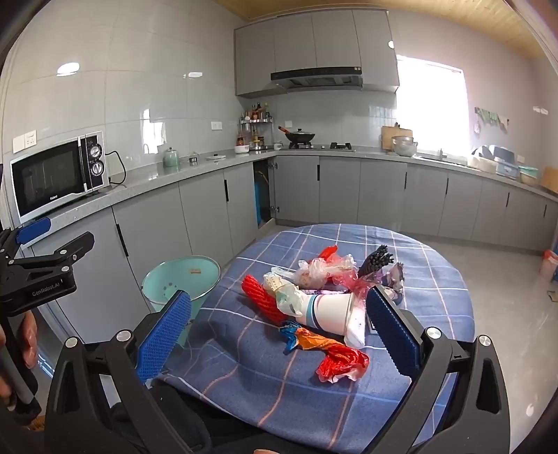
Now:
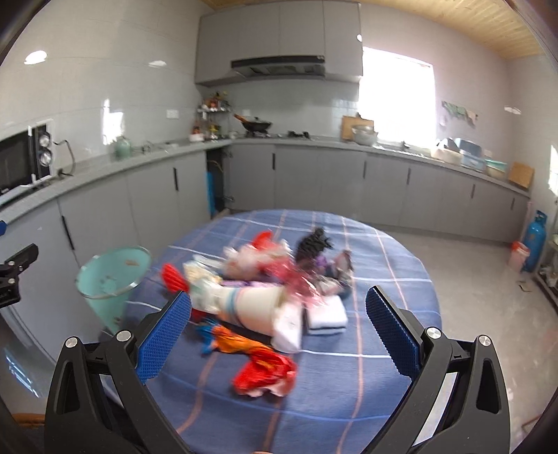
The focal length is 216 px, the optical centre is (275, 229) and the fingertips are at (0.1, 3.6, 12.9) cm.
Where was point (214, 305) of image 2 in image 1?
[299, 310]
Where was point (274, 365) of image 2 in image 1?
[350, 356]
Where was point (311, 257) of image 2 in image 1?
[376, 270]
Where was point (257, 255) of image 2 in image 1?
[327, 267]
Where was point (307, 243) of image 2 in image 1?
[375, 259]
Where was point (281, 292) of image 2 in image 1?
[351, 299]
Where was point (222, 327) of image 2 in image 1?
[303, 329]
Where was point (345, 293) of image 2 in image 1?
[398, 299]
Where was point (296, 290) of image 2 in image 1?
[362, 297]
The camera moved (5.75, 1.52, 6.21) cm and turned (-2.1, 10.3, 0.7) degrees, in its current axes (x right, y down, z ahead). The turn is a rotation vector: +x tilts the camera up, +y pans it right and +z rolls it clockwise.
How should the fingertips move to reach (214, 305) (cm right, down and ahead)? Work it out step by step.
Same point in image 1: (299, 310)
Lens distortion: too large to triangulate
Depth by eye ≈ 26.0 cm
Right of the camera ≈ -7.9 cm
Down from the camera ≈ 9.9 cm
Offset = (right, down, depth) - fingertips = (-7.9, 9.9, 26.0) - (0.1, 3.6, 12.9) = (-8.0, 6.3, 13.1) cm
Would the fingertips close on that exact spot? no
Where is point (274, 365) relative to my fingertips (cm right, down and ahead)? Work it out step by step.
Same point in image 1: (350, 356)
Lens distortion: too large to triangulate
Depth by eye ≈ 19.9 cm
Right of the camera ≈ -0.1 cm
Down from the camera ≈ 14.6 cm
Offset = (right, down, depth) - fingertips = (-0.1, 14.6, 19.9) - (0.1, 3.6, 12.9) = (-0.2, 11.0, 7.0) cm
Would the fingertips close on that exact spot? no
